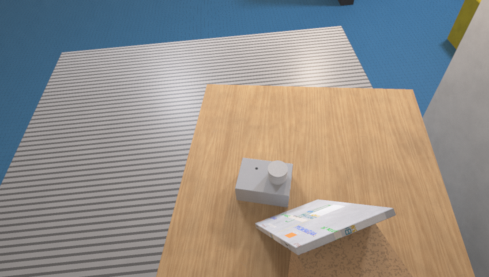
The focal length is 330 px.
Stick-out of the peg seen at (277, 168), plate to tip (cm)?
1.8
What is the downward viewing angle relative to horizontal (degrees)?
49
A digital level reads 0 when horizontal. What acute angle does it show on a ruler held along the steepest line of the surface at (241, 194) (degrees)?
90
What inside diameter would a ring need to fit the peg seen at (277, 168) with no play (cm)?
2.5
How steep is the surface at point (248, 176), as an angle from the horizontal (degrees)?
0
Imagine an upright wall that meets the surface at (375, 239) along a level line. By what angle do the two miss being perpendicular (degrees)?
0
